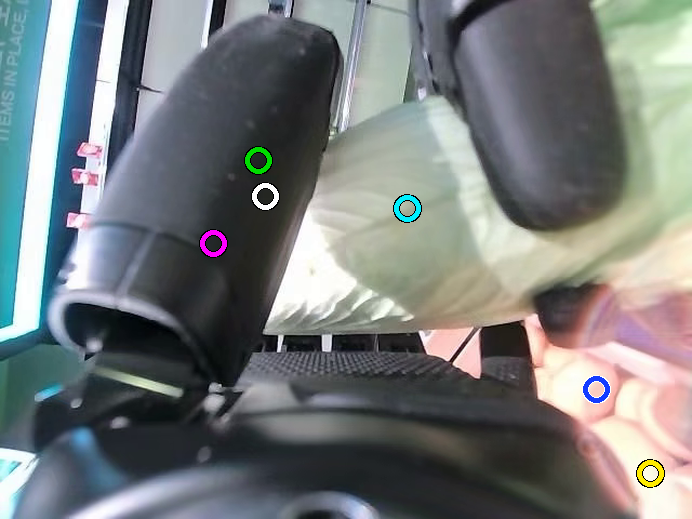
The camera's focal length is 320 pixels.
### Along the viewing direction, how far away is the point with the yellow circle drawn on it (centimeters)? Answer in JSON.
{"answer_cm": 27.8}

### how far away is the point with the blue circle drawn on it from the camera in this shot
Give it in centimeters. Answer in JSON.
{"answer_cm": 37.1}

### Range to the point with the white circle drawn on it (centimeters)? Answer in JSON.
{"answer_cm": 6.1}

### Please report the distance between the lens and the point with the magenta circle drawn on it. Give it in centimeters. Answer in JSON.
{"answer_cm": 5.4}

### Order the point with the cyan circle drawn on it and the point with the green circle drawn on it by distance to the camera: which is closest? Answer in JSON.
{"answer": "point with the green circle drawn on it"}

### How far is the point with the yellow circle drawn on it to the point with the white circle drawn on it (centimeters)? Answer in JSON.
{"answer_cm": 42.3}

